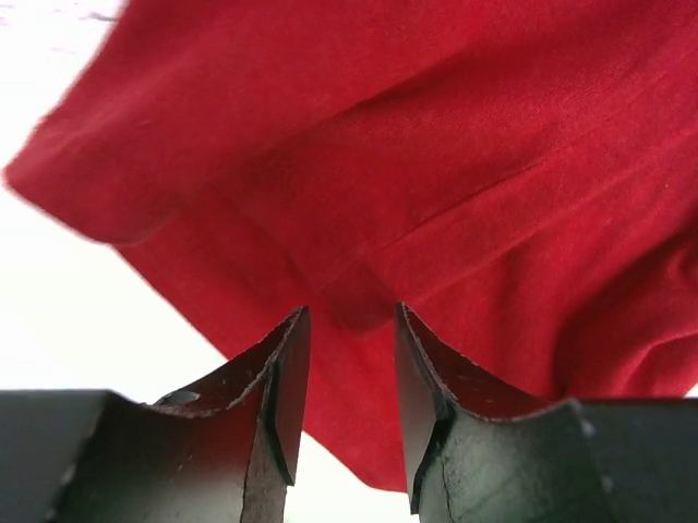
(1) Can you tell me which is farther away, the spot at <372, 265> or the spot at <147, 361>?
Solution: The spot at <147, 361>.
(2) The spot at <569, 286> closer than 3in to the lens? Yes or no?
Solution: No.
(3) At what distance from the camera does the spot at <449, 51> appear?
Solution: About 4.5in.
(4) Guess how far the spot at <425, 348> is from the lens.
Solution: About 4.1in.
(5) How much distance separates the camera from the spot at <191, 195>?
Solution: About 4.4in.
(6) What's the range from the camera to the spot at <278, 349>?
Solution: About 4.0in.
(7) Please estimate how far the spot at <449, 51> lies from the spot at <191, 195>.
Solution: About 3.1in.
